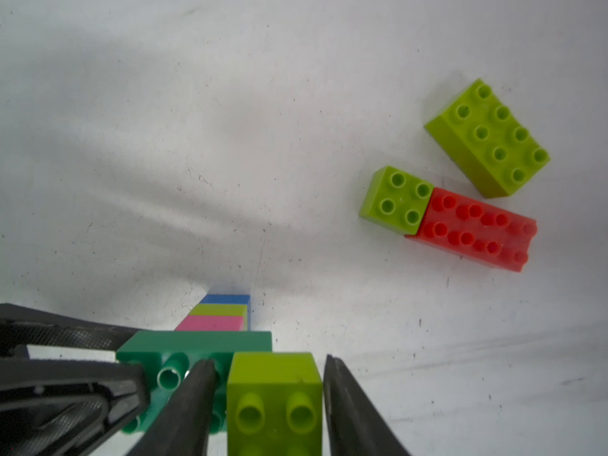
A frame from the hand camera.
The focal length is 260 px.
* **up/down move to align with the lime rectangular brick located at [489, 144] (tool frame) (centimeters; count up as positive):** +6.0
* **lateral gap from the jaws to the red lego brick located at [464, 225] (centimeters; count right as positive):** +11.9
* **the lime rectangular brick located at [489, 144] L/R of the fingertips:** right
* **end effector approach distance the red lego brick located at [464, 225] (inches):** 3.1
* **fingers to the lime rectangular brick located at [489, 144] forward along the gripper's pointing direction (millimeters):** 102
